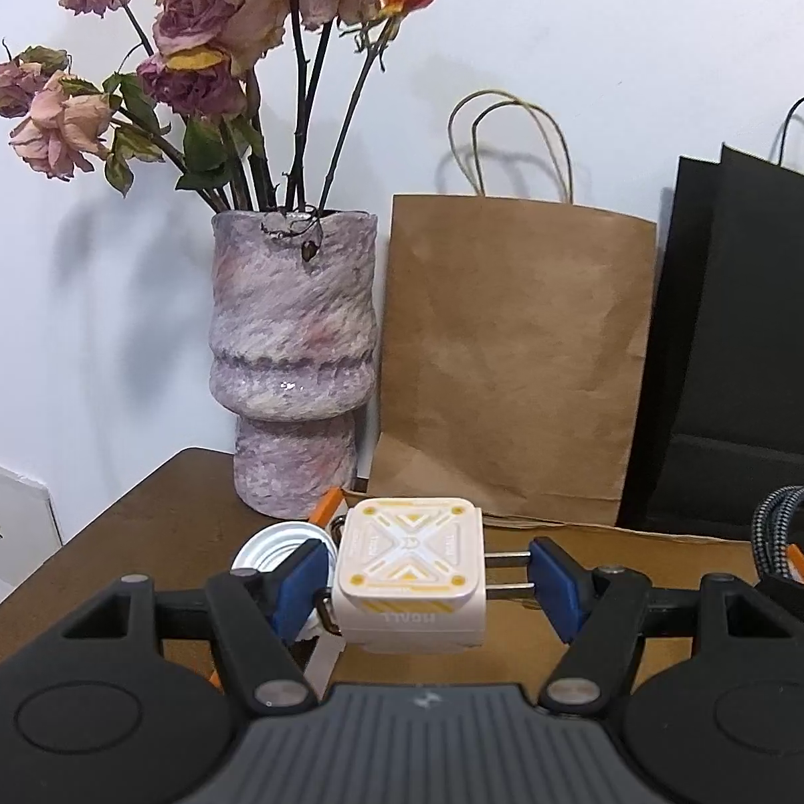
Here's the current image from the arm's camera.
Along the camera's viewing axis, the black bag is 26.5 centimetres out.
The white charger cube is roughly 4.0 centimetres across.
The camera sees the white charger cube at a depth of 12.3 centimetres.
